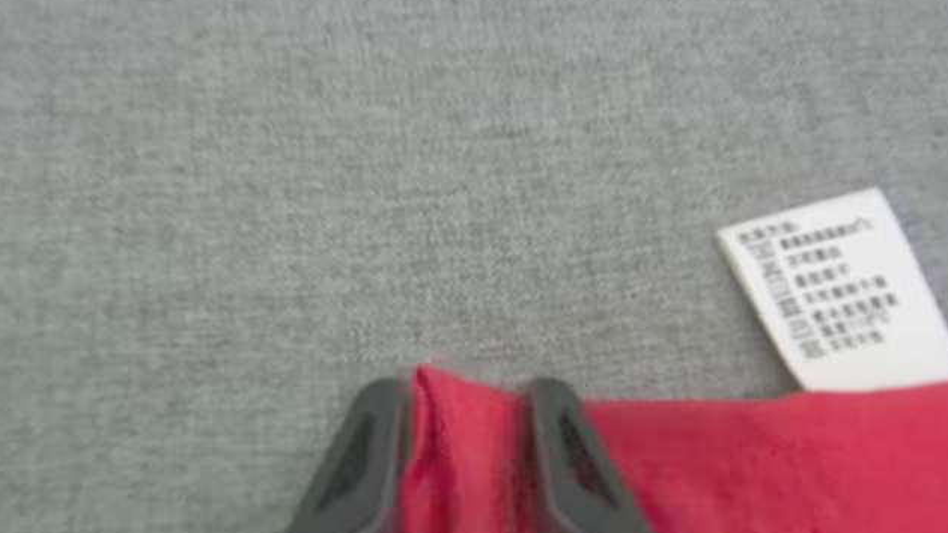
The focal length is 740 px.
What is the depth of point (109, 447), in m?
0.092
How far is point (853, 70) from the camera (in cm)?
11.4
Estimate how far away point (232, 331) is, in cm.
9.7
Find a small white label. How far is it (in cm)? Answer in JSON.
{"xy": [826, 267], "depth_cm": 10.3}
